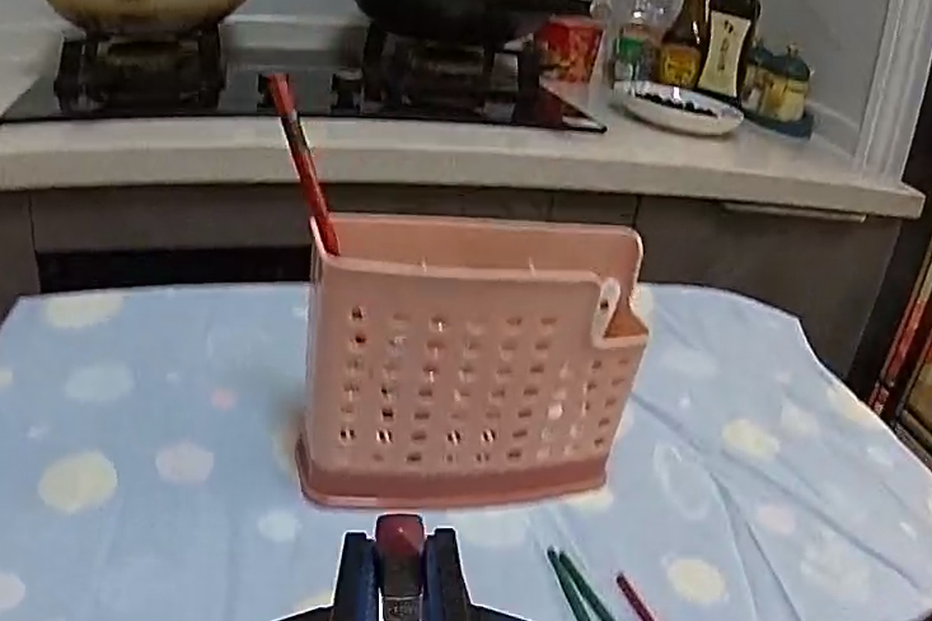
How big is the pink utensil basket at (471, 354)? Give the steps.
Real size ≈ 15.9 cm
Opposite edges: (467, 505), (482, 220)
Size in pixels = sqrt((482 - 467)^2 + (505 - 220)^2) = 285 px
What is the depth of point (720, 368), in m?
0.608
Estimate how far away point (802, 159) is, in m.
1.043
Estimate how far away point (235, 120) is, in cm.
85.9
